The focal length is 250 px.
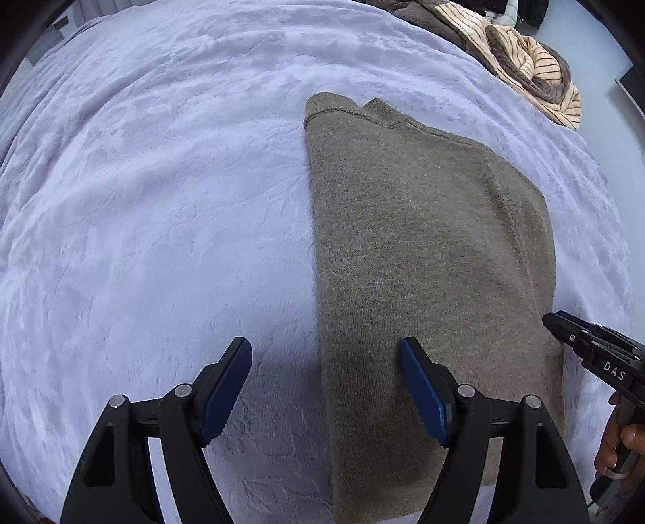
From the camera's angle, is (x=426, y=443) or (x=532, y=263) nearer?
(x=426, y=443)

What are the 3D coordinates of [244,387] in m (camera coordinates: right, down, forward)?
(-0.049, 0.067, 0.135)

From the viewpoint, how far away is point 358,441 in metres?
0.10

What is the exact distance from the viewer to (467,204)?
5.73 inches

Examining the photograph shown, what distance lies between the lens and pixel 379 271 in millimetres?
123

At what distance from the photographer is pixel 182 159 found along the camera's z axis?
0.538ft

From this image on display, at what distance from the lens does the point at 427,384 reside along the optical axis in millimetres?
78

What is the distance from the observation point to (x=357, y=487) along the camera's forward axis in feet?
0.32

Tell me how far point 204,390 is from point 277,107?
21.8 centimetres

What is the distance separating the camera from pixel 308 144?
0.16 meters

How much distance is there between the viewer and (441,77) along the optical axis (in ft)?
0.68

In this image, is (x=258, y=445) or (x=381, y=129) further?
(x=381, y=129)

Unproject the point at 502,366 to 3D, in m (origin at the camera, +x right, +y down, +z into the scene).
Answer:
(0.110, 0.056, 0.119)

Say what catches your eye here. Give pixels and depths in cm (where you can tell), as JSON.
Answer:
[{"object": "cream striped garment", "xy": [536, 76]}, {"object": "lavender plush blanket", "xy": [161, 201], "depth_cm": 15.7}]

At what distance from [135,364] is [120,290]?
5.5cm

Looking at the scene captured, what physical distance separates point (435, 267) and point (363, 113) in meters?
0.13

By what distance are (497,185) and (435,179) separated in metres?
0.06

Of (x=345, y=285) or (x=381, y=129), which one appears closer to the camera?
(x=345, y=285)
